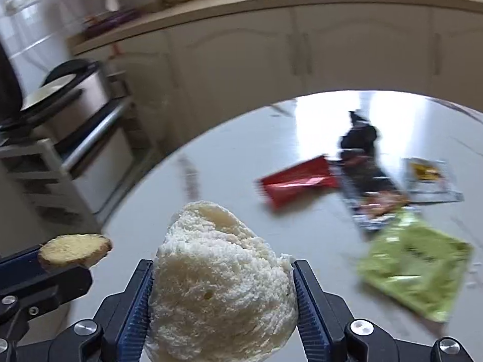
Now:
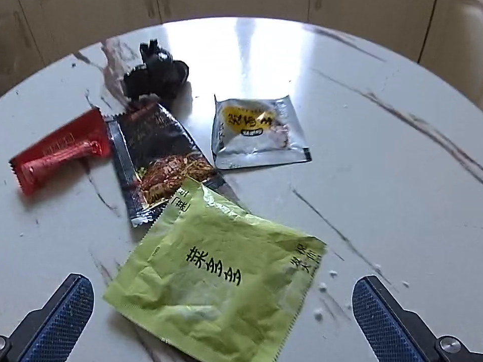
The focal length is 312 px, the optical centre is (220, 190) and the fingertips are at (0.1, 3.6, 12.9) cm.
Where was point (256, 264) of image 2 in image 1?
[441, 254]
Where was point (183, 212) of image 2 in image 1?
[399, 224]
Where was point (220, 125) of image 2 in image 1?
[408, 174]
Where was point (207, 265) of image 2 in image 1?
[414, 253]
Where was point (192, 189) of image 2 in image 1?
[401, 211]
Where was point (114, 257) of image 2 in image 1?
[352, 249]
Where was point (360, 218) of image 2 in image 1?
out of view
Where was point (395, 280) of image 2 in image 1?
out of view
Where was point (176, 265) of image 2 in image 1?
[398, 253]
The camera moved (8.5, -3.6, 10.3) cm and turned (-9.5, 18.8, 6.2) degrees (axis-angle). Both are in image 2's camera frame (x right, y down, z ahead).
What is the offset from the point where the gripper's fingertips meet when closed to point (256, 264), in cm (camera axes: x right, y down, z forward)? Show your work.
In image 1: (441, 254)
Lens distortion: too large to triangulate
Depth ≈ 14.3 cm
Right of the camera = (x - centre x) · depth / focal length = (256 - 220) · 14.3 / 312 = 1.7 cm
Down from the camera = (y - centre y) · depth / focal length = (264 - 190) · 14.3 / 312 = 3.4 cm
Offset = (right, down, depth) - fingertips = (1.7, 3.4, 14.3) - (0.1, 3.6, 12.9) = (1.6, -0.2, 1.4) cm
Between the fingers? maybe
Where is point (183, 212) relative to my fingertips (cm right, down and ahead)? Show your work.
In image 1: (399, 224)
Lens distortion: too large to triangulate
Depth ≈ 15.8 cm
Right of the camera = (x - centre x) · depth / focal length = (183 - 220) · 15.8 / 312 = -1.9 cm
Down from the camera = (y - centre y) · depth / focal length = (212 - 190) · 15.8 / 312 = 1.1 cm
Offset = (right, down, depth) - fingertips = (-1.9, 1.1, 15.8) - (0.1, 3.6, 12.9) = (-2.0, -2.5, 2.9) cm
Between the fingers? no
